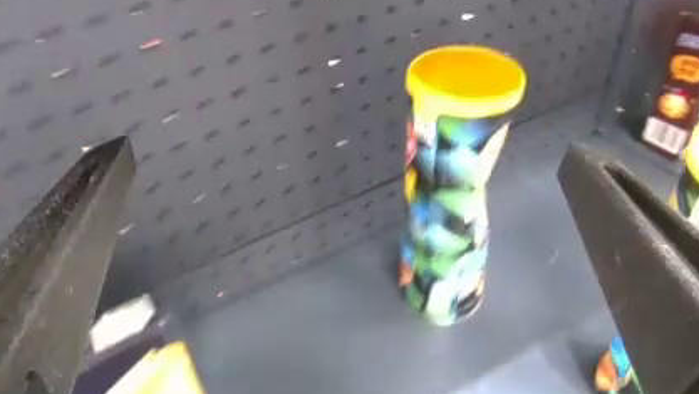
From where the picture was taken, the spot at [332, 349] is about 16.6 inches away.
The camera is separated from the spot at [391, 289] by 18.3 inches.
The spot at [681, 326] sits 3.7 inches from the camera.
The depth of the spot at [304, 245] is 19.0 inches.
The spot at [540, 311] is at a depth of 17.5 inches.
